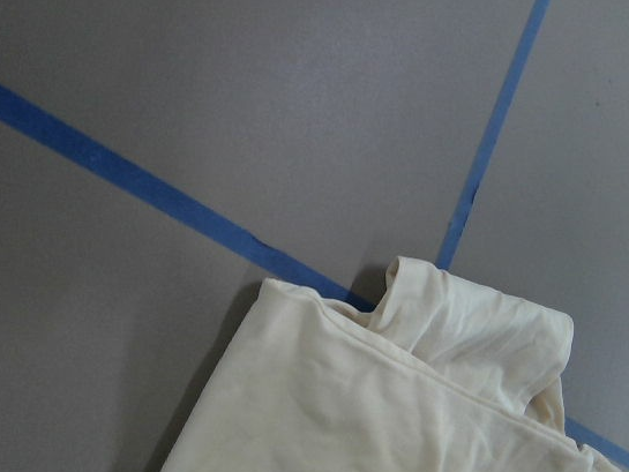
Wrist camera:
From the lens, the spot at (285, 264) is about 22.4 cm away.
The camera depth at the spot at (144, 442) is 19.5 cm.
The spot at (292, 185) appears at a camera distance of 22.5 cm.
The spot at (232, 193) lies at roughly 21.0 cm from the camera.
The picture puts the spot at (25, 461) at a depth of 17.4 cm.
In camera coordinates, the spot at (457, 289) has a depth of 25.2 cm.
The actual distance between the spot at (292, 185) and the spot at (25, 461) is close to 13.8 cm.
